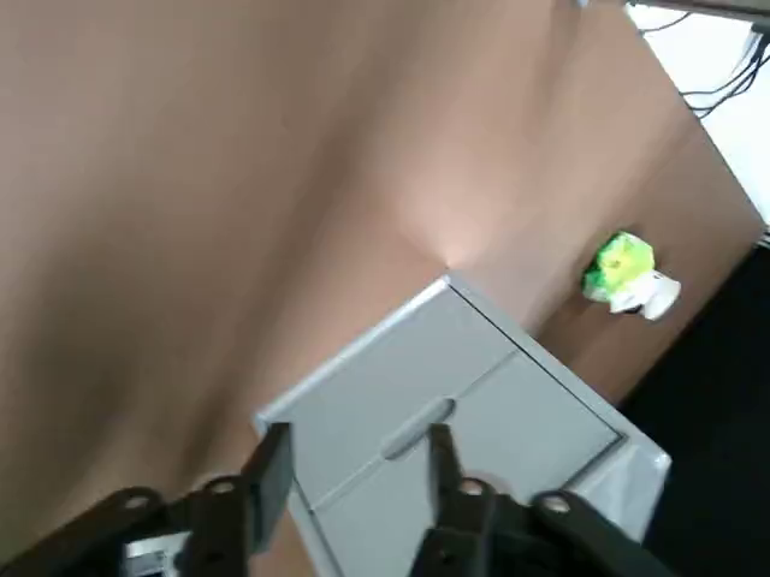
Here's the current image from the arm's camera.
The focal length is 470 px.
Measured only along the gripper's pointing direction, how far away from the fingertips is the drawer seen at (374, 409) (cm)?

About 39.4 centimetres.

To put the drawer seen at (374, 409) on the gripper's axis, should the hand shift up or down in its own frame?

Down.

